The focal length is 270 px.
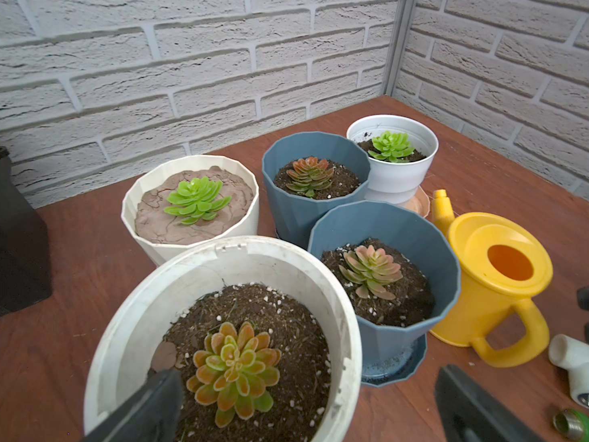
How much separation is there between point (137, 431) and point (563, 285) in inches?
20.07

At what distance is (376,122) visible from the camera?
42.7cm

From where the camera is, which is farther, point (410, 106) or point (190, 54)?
point (410, 106)

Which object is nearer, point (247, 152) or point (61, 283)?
point (61, 283)

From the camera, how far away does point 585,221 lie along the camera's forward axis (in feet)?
1.431

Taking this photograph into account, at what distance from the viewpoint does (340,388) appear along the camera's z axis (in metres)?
0.156

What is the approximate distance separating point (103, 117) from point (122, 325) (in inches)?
16.38

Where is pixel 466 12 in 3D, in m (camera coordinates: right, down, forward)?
(0.374, -0.423, 0.566)

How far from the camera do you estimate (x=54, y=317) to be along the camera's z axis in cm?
34.0

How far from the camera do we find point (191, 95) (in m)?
0.526

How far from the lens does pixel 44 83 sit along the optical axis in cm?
41.1

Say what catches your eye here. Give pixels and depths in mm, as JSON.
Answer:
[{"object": "pot", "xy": [222, 245], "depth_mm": 227}]

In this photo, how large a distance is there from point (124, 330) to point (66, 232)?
1.113 ft

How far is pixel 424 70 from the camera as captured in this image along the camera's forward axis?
69.1cm

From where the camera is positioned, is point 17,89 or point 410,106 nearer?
point 17,89

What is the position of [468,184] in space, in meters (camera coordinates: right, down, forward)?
(0.333, -0.065, 0.497)

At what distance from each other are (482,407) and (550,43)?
68.6 centimetres

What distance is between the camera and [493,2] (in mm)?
522
